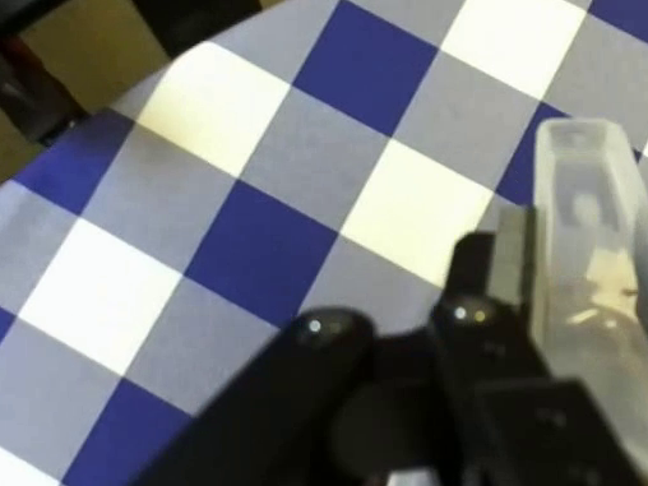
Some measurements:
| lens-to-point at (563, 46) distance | 355 mm. |
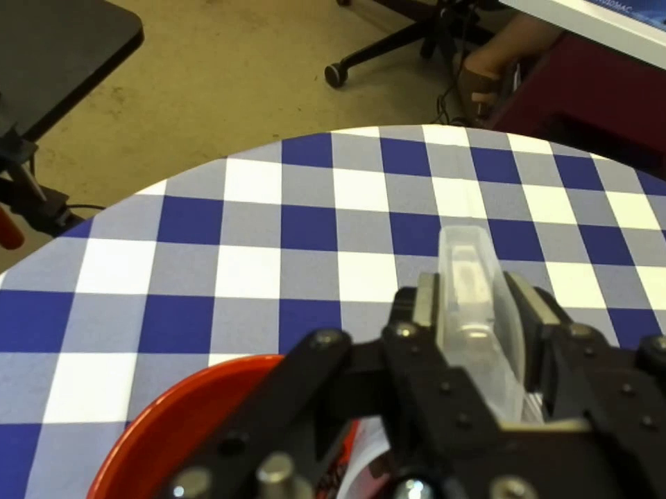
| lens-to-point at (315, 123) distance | 1414 mm. |
